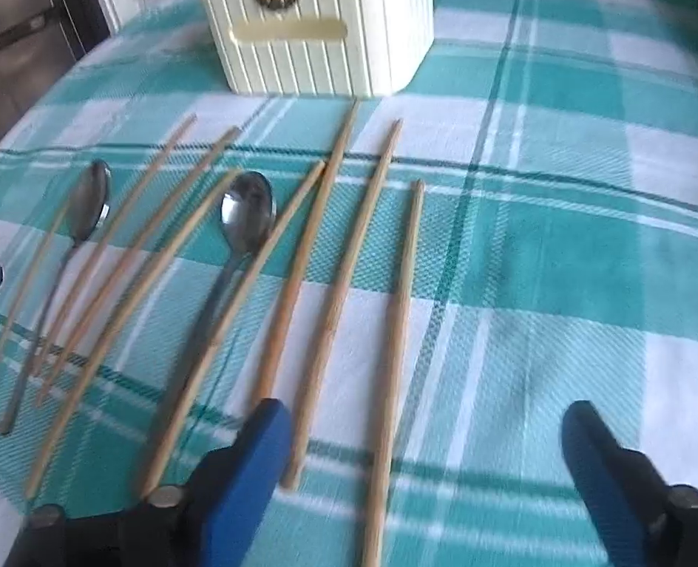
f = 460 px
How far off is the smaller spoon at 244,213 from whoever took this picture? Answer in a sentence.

Looking through the camera, the smaller spoon at 244,213 is about 244 millimetres away.

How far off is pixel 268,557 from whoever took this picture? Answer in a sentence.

Looking through the camera, pixel 268,557 is about 154 millimetres away.

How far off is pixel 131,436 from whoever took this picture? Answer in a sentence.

Looking through the camera, pixel 131,436 is about 194 millimetres away.

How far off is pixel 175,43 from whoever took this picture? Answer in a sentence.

Looking through the camera, pixel 175,43 is about 475 millimetres away.

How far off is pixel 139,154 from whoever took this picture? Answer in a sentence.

Looking through the camera, pixel 139,154 is about 332 millimetres away.

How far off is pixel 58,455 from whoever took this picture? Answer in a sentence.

Looking through the camera, pixel 58,455 is about 191 millimetres away.

